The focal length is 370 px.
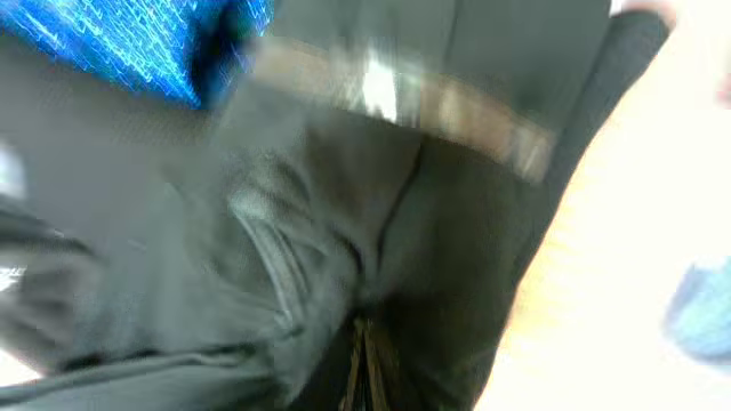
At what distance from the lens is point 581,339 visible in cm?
18.9

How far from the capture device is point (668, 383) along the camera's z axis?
0.185m

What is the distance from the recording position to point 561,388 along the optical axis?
0.193 m

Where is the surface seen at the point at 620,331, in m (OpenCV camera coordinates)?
(0.131, 0.065, 0.186)

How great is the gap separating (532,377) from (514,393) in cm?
1.3

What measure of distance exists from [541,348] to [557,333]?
11mm

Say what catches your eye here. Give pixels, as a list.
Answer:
- black garment (458, 228)
- blue-green garment (126, 41)

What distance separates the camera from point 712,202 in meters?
0.174

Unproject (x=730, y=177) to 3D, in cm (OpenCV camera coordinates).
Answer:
(17.2, -1.2, 17.2)

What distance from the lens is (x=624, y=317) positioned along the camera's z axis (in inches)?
7.27

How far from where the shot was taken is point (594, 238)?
0.184 meters

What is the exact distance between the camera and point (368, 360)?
0.228 feet

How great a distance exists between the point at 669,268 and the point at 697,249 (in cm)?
1.5

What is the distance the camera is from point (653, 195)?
17.8 centimetres

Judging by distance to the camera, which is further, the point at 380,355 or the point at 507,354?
the point at 507,354

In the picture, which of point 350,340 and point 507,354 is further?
point 507,354

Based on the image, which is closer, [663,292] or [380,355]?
[380,355]

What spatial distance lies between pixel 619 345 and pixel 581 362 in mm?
20
